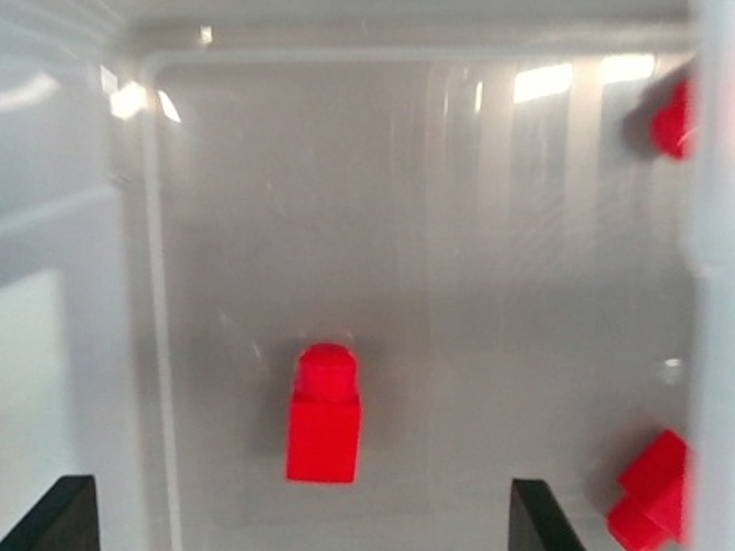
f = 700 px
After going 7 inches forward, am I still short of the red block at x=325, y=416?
No
